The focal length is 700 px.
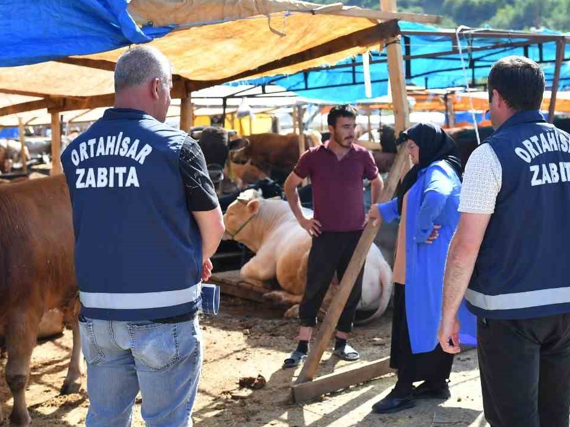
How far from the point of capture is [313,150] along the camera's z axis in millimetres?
5477

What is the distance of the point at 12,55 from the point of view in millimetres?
3354

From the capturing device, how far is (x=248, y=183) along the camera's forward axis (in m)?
13.3

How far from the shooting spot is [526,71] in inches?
109

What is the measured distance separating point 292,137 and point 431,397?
1121 cm

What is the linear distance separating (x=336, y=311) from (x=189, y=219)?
2362mm

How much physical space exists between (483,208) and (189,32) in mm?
2370

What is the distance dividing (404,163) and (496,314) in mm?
2246

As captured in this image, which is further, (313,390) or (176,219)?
(313,390)

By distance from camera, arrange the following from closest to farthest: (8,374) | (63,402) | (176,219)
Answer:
(176,219) < (8,374) < (63,402)

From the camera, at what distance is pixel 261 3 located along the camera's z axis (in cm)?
400

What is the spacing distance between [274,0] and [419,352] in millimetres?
2303

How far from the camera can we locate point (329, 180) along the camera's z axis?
5.36 metres

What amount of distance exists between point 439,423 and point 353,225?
1.66 m

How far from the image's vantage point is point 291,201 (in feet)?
18.8

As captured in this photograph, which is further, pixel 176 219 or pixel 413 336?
pixel 413 336

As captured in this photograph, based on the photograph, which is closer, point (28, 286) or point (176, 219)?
point (176, 219)

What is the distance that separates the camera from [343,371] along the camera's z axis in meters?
5.07

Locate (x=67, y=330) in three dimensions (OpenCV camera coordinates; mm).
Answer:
(-2121, 1141, 7038)

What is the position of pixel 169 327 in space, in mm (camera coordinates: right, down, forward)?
(-425, 421, 2640)

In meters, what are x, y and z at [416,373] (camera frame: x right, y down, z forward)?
(0.86, 1.05, 4.59)

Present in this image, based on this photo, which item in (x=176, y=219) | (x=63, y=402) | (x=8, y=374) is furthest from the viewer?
(x=63, y=402)

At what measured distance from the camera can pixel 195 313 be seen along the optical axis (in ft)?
8.99
